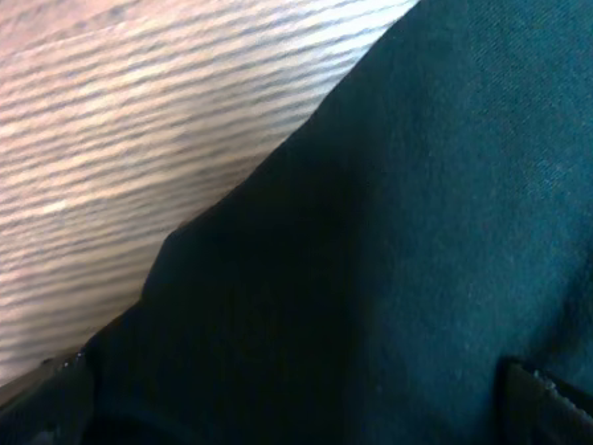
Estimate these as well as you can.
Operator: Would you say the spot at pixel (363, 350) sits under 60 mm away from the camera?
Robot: nope
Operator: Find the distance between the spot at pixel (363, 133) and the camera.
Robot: 9.6 cm
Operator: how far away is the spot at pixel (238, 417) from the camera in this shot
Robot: 10.2 cm
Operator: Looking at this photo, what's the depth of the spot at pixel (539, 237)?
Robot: 9.4 cm
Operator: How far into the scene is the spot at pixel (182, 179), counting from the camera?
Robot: 10.1 cm
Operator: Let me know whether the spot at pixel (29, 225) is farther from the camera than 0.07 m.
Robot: yep
